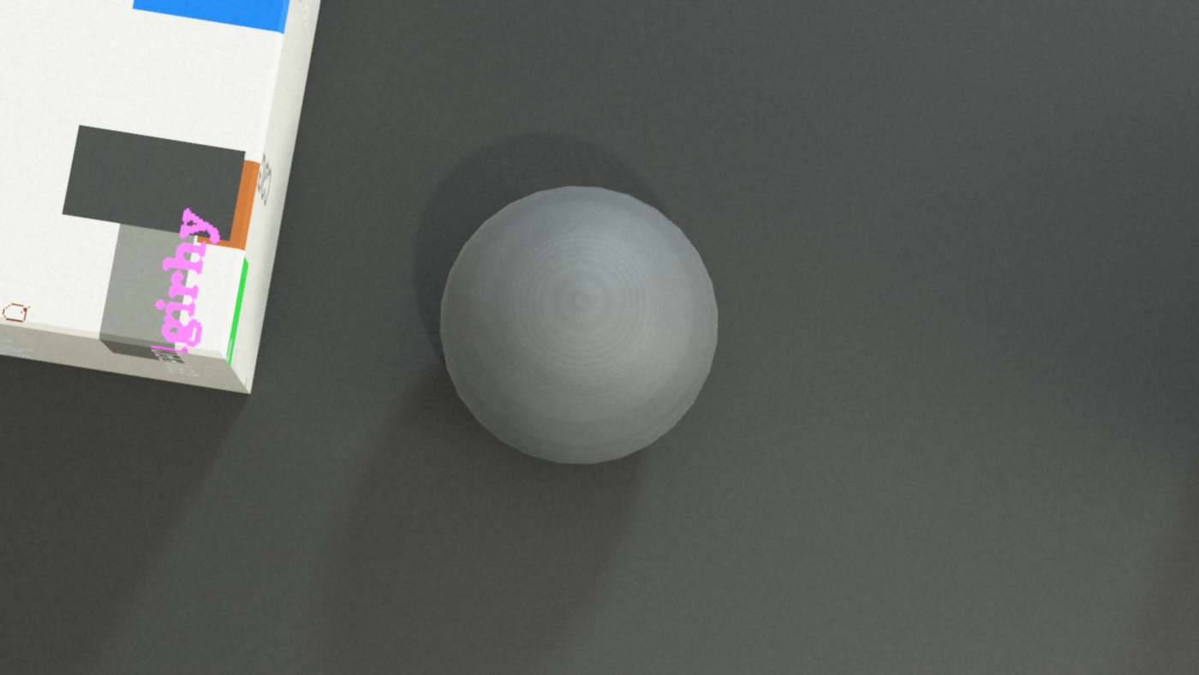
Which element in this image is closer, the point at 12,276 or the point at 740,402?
the point at 12,276

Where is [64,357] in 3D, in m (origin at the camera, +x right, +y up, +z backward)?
(-0.078, -0.003, -0.383)

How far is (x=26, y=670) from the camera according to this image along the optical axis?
38.5 centimetres

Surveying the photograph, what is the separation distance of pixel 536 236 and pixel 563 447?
1.17 inches

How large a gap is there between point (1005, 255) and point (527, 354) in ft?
0.28

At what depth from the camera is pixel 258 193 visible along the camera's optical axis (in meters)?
0.36

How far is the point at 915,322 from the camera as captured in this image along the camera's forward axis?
39.8 cm

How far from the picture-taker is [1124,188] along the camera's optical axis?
1.319ft

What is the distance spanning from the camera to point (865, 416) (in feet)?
1.30

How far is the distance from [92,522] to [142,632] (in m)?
0.02

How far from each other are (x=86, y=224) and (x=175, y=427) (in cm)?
4.4

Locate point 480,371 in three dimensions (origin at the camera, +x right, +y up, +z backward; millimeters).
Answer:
(-17, -5, -362)

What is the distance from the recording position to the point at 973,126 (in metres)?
0.40

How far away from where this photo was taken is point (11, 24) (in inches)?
14.29

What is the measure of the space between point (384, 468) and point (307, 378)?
0.02 meters

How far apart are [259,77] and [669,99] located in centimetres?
7.0

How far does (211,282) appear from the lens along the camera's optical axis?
358 millimetres

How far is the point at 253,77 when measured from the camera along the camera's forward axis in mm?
363

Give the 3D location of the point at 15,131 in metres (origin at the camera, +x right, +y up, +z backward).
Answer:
(-0.080, 0.028, -0.361)

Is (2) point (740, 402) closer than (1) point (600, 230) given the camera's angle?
No

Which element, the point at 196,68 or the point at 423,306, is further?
the point at 423,306
